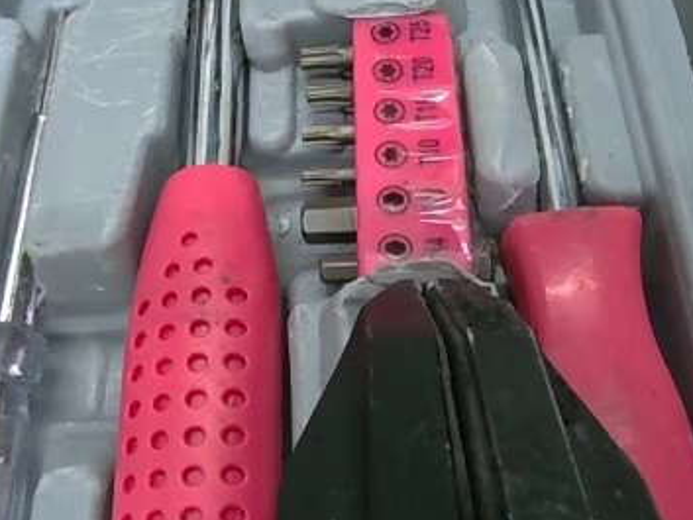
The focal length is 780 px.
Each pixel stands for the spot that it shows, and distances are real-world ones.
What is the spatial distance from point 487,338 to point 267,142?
5.8 centimetres

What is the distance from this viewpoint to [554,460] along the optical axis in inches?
2.47

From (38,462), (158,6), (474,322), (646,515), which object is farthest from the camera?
(158,6)

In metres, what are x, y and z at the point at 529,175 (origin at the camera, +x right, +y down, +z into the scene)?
(0.027, -0.012, 0.112)

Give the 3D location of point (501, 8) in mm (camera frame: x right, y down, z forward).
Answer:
(27, -44, 132)

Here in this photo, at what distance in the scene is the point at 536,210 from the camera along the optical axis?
0.115 meters

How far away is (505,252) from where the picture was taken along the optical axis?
0.108 m

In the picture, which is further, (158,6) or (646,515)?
(158,6)

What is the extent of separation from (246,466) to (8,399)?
3.6cm

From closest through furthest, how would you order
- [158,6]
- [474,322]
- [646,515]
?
[646,515] < [474,322] < [158,6]

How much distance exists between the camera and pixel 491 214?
112 millimetres

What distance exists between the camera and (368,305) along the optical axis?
0.091 meters

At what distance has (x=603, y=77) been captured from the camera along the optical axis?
0.394 ft

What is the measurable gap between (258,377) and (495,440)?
0.044m

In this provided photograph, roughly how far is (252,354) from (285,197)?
28mm

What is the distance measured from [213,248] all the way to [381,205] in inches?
0.96

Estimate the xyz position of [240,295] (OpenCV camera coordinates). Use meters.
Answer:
(-0.014, 0.005, 0.105)

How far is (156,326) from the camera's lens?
0.102m

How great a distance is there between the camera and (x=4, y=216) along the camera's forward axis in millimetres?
115

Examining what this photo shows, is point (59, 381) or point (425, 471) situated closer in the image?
point (425, 471)

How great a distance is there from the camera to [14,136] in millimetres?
121

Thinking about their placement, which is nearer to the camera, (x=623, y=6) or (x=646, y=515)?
(x=646, y=515)
